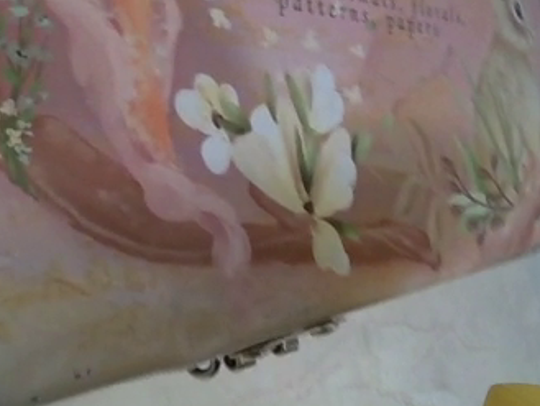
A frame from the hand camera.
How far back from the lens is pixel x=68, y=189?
6.5 cm
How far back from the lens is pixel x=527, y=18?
17.1 cm
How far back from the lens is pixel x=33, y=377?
5.9 cm
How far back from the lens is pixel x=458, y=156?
13.3 cm
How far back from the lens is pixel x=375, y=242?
10.6 cm
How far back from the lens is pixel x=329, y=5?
10.8 cm
